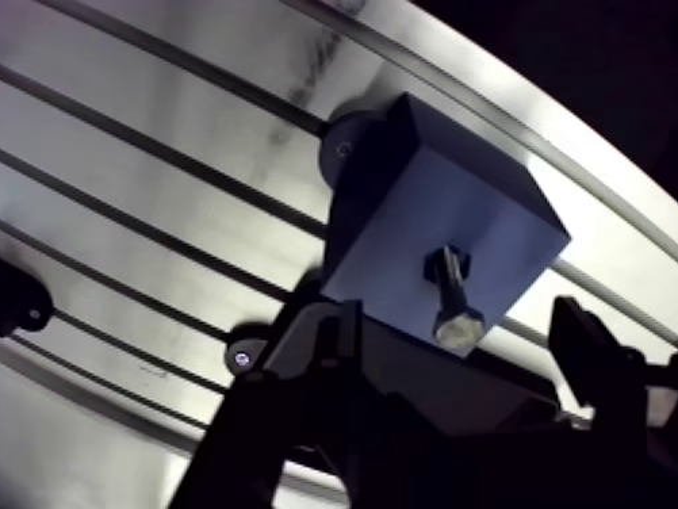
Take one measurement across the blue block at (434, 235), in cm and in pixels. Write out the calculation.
Physical span: about 9.7 cm
Edges: (340, 177), (524, 291)
Apparent span = sqrt((524 - 340)^2 + (291 - 177)^2) = 216 px
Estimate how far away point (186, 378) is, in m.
0.342
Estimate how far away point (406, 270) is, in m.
0.205
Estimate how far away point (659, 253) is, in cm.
28.5
